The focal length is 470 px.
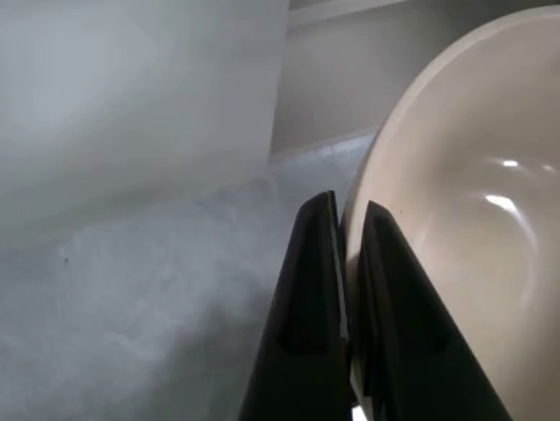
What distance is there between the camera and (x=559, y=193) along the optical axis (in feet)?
0.55

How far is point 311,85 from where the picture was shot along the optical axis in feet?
2.23

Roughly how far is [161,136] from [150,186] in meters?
0.14

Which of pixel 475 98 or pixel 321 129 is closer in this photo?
pixel 475 98

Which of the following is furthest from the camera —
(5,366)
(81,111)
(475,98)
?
(5,366)

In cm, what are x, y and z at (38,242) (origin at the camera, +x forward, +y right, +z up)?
(60.2, -30.1, -4.1)

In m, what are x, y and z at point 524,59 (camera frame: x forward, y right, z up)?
(0.135, 0.072, 0.044)

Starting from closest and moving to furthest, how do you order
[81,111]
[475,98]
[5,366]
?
[475,98], [81,111], [5,366]

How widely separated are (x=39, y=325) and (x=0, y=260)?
0.340ft

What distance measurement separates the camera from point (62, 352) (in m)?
0.65

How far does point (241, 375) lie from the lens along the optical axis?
667 mm

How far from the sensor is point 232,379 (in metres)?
0.66

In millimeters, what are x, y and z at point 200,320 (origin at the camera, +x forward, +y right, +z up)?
(672, -112, -158)

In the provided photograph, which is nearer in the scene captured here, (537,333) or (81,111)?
(537,333)

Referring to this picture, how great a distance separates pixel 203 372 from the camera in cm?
65.9

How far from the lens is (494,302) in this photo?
0.17m

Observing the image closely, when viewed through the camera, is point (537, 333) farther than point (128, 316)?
No

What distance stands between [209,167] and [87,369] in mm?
342

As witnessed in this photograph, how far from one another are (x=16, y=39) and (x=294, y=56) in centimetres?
47.8

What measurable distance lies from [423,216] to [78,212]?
1.498 feet

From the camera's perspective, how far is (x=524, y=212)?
172mm

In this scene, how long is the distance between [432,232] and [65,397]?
62.7 centimetres

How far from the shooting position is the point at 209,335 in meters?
0.67
